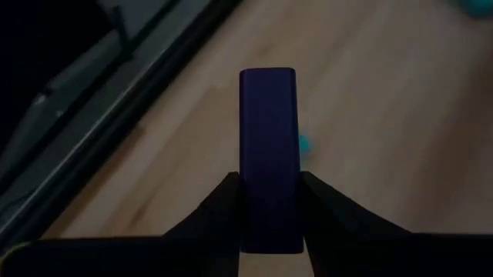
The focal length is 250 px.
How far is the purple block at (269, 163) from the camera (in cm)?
9.8
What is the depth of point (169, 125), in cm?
24.9
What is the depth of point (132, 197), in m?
0.229
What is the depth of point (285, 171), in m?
0.094
